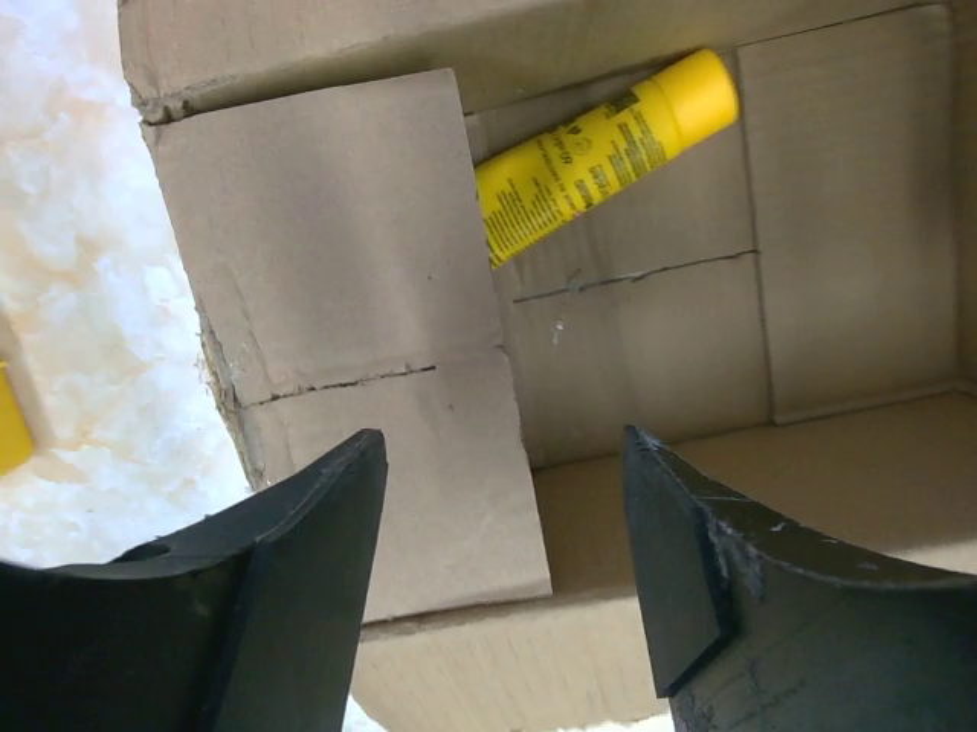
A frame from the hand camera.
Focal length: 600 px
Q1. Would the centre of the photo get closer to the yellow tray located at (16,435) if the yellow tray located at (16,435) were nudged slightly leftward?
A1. no

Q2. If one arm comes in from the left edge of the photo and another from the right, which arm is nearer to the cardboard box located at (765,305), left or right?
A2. right

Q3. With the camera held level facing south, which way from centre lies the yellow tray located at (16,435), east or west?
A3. east

